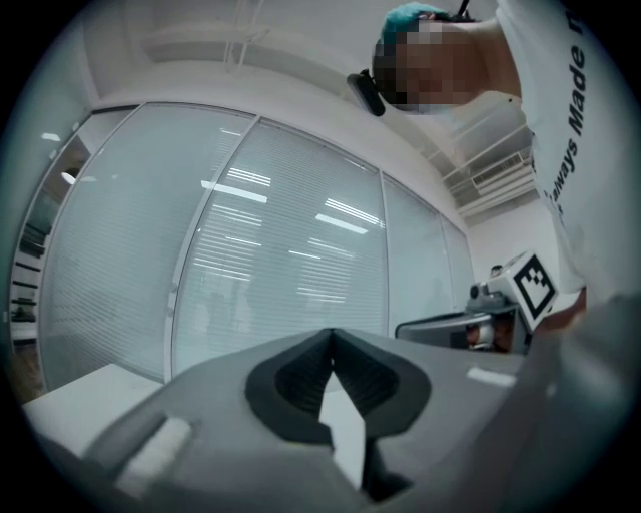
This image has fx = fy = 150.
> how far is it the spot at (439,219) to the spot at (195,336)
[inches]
111.9
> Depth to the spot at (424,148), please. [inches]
87.6
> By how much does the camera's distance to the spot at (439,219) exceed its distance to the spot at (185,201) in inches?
48.9
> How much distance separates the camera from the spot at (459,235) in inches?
86.4
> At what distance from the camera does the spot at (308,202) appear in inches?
39.4
